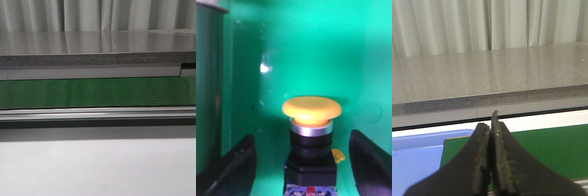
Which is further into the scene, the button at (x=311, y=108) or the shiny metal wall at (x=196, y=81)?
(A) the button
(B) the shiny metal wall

(A) the button

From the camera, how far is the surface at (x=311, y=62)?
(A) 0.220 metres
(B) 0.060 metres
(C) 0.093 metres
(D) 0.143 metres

(D) 0.143 metres

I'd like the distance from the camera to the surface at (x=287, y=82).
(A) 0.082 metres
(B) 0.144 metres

(B) 0.144 metres

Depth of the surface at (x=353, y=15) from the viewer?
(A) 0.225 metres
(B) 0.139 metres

(B) 0.139 metres

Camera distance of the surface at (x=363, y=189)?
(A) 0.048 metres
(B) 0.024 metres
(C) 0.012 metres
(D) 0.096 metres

(D) 0.096 metres

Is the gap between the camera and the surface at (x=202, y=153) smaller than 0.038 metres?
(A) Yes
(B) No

(B) No

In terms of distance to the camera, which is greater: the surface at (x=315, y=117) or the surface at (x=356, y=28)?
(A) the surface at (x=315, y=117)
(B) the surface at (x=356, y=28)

(B) the surface at (x=356, y=28)

